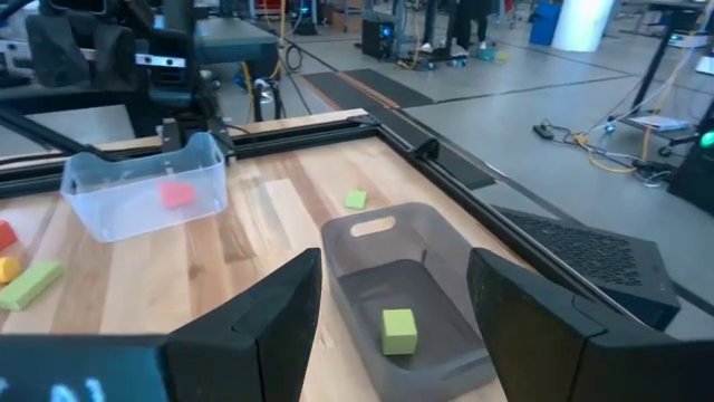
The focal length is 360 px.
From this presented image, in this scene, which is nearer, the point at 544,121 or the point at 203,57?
the point at 203,57

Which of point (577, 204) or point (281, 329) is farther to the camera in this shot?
point (577, 204)

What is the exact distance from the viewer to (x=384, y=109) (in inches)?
129.88

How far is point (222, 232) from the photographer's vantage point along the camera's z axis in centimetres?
50.4

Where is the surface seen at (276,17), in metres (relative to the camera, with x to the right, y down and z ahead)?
(-1.312, -2.827, 5.490)

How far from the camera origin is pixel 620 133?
304.8 centimetres

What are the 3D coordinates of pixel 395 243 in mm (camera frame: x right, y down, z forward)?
(42, 52, 448)

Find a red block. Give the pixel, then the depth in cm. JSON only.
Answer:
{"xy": [177, 192], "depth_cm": 49.0}

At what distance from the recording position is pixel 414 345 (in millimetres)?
341

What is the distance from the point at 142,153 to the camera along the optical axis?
2.186 ft

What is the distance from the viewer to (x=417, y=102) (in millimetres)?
3510

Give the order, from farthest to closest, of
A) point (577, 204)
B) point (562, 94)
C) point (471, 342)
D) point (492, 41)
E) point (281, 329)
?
point (492, 41) > point (562, 94) > point (577, 204) > point (471, 342) > point (281, 329)

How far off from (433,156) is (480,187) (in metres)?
1.632

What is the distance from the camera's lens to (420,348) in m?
0.358

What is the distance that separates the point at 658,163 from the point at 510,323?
315.7 cm

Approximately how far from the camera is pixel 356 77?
417.1 centimetres

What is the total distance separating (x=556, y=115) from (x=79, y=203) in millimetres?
3694

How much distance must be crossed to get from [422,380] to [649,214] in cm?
240.8
